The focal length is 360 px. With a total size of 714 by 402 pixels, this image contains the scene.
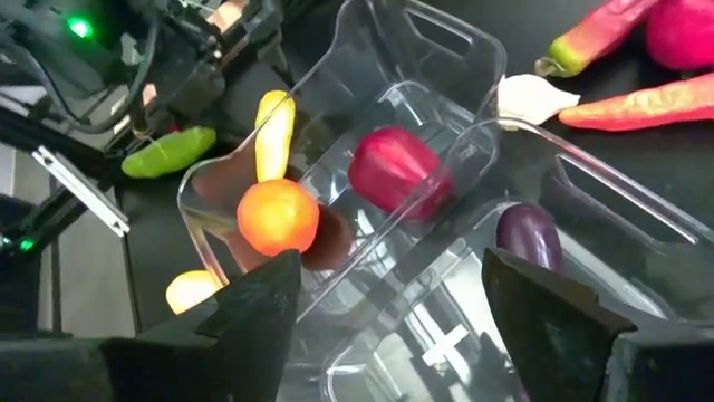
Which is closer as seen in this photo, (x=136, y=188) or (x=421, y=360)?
(x=421, y=360)

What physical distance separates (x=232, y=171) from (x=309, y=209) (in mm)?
84

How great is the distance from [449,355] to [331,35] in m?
0.408

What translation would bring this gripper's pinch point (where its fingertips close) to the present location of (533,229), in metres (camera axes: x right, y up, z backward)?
(0.106, 0.000, -0.142)

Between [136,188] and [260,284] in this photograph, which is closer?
[260,284]

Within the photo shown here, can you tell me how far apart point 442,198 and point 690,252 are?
0.152m

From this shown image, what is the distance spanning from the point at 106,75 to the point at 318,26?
11.94 inches

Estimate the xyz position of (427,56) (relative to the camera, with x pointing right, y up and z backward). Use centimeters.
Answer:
(5.5, 12.9, -32.0)

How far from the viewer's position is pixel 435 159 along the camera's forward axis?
0.294 m

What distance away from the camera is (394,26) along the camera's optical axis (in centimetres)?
31.9

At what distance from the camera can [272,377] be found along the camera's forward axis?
83 millimetres

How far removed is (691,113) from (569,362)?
0.902 ft

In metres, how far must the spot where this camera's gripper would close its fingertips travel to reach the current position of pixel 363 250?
0.139

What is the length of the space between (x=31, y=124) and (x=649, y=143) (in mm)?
676

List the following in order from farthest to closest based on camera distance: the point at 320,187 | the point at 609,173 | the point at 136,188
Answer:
the point at 136,188
the point at 320,187
the point at 609,173

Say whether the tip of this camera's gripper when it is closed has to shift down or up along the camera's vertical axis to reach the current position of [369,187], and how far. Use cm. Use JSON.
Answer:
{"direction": "up", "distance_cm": 3.2}

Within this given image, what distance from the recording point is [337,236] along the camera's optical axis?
14.22 inches

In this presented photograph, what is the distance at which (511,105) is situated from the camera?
0.982 ft

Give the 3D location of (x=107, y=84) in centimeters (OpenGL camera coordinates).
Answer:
(-19.2, 8.8, -26.8)

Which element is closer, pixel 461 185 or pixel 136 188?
pixel 461 185

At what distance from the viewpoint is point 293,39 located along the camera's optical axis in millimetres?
509

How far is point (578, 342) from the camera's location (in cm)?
6.7

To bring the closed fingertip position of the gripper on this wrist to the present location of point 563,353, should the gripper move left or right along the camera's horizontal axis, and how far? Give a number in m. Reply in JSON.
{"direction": "right", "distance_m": 0.028}

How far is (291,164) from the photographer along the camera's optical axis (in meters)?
0.395

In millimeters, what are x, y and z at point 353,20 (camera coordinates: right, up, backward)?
(-11, 163, -324)

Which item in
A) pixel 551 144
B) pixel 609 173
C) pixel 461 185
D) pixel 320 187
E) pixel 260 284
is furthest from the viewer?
pixel 320 187

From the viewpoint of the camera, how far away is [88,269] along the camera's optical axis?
51.8cm
